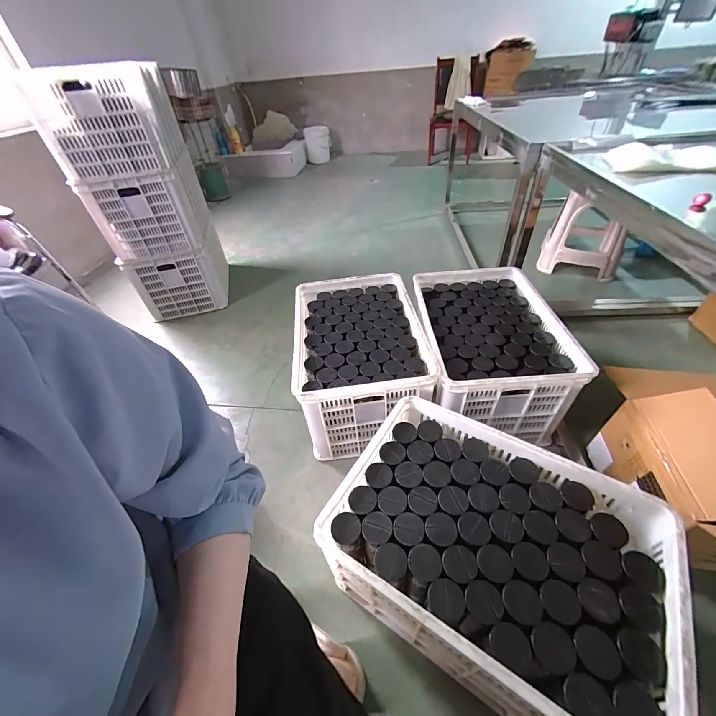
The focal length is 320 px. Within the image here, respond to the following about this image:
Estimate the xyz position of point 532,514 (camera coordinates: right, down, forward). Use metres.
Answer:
(0.354, 0.317, 0.656)

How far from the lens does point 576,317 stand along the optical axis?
58.28 inches

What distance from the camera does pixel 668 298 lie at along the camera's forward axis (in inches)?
57.66

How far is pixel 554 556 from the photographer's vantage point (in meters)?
0.605

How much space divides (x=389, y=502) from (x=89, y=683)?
21.98 inches

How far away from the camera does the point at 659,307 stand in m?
1.454

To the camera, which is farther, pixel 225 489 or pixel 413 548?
pixel 413 548

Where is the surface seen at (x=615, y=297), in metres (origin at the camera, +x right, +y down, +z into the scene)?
(1.225, -0.289, 1.536)

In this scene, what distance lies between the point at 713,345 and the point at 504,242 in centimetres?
105.8

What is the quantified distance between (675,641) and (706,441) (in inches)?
17.25

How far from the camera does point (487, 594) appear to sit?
0.571 metres

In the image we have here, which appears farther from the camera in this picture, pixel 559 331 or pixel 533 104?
pixel 533 104

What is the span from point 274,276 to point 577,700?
209.0 cm

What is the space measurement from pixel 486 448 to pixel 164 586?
0.685m

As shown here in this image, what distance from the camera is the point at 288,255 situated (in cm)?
223.8

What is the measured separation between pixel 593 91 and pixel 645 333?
165.7 centimetres

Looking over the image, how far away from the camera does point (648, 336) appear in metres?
1.362

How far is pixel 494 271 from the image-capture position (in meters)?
1.262

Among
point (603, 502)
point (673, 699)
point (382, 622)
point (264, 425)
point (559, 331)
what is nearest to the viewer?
point (673, 699)

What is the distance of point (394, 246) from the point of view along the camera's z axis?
2113 mm

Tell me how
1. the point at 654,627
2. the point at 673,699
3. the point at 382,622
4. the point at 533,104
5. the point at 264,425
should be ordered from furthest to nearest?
1. the point at 533,104
2. the point at 264,425
3. the point at 382,622
4. the point at 654,627
5. the point at 673,699

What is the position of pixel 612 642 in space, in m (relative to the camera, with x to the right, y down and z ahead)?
(0.402, 0.449, 0.511)

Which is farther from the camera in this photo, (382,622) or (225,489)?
(382,622)
